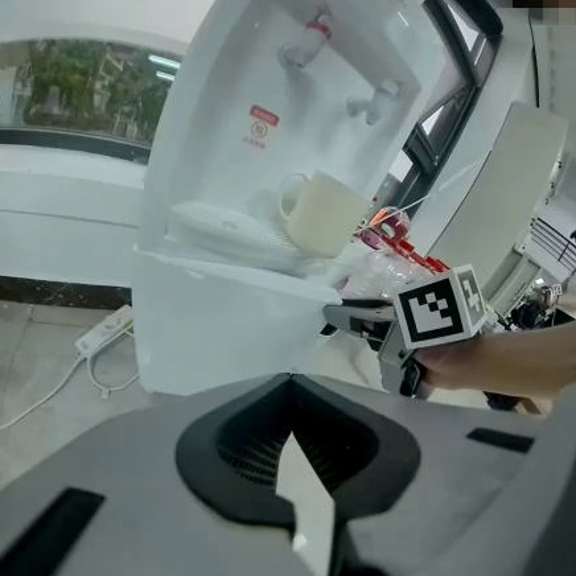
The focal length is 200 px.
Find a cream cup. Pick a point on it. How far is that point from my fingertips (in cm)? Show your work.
Where the fingertips would meet: pixel (303, 370), depth: about 11.0 cm
Cream cup: pixel (325, 213), depth: about 22.0 cm
Forward = object depth - fingertip depth = 22.0 - 11.0 = 11.0 cm
Right of the fingertips: about 3.3 cm
Down from the fingertips: about -12.9 cm
Distance = sqrt(forward^2 + right^2 + down^2) = sqrt(11.0^2 + 3.3^2 + (-12.9)^2) = 17.3 cm
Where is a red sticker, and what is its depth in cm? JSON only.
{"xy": [264, 128], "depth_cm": 19.7}
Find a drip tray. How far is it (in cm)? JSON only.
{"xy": [219, 223], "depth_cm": 20.7}
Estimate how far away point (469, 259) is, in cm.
96.8
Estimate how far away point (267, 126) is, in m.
0.196
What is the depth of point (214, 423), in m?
0.061
